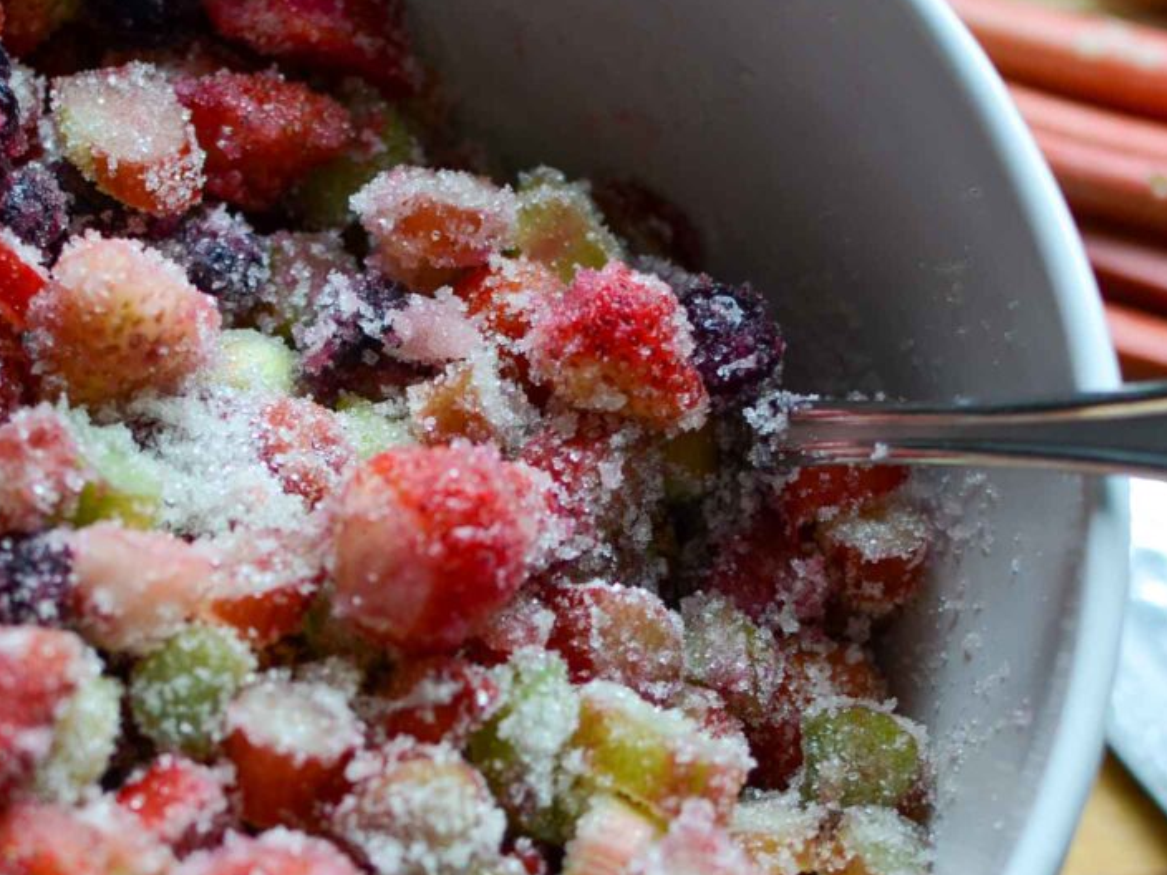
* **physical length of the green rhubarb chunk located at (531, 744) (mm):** 21
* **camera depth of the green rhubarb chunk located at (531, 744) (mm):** 267
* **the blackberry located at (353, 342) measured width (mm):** 17
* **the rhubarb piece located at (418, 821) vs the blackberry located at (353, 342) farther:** blackberry
